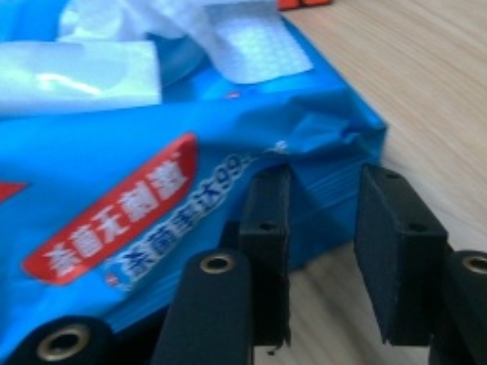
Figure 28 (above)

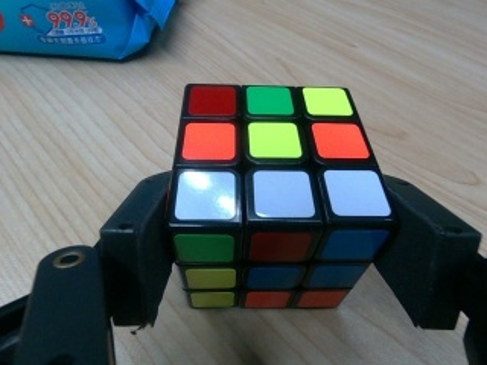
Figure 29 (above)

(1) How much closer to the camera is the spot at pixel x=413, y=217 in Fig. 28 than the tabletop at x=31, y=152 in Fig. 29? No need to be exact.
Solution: 9 cm
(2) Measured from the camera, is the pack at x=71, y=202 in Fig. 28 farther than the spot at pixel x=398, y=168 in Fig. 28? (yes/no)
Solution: no
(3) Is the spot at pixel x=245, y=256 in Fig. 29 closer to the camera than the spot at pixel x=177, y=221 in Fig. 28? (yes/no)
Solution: yes
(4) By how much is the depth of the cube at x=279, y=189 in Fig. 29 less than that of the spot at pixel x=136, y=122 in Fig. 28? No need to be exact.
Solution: 4 cm
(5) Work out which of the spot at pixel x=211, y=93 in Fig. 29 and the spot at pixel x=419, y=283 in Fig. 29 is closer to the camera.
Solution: the spot at pixel x=419, y=283 in Fig. 29
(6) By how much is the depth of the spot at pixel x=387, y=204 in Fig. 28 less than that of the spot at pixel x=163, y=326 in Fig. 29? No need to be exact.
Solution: 3 cm
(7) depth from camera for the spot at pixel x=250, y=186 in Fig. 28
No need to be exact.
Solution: 10 cm
